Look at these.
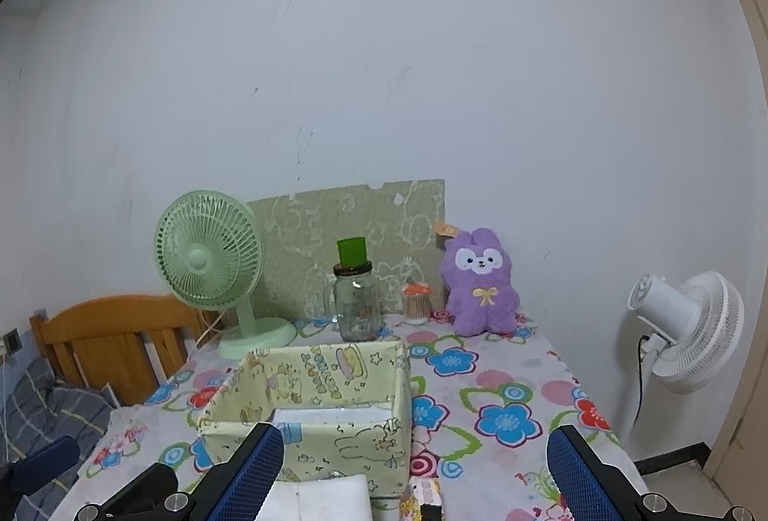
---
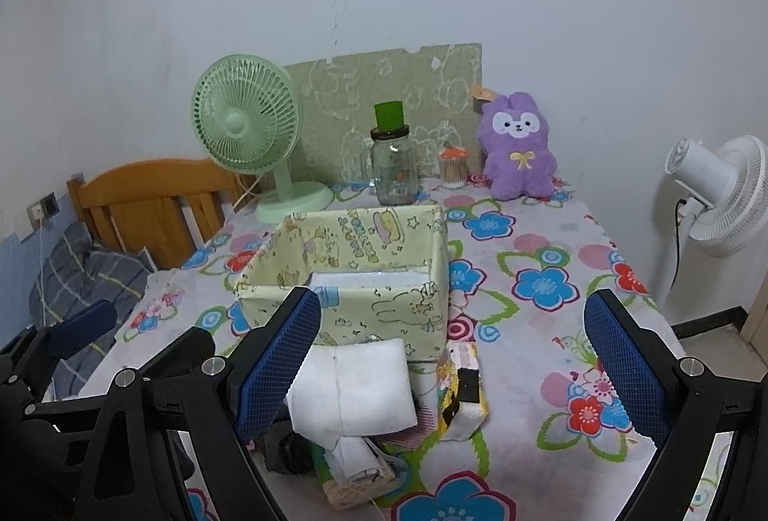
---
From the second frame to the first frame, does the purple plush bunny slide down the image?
yes
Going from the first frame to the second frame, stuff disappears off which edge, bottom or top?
top
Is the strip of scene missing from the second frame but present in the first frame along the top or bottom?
top
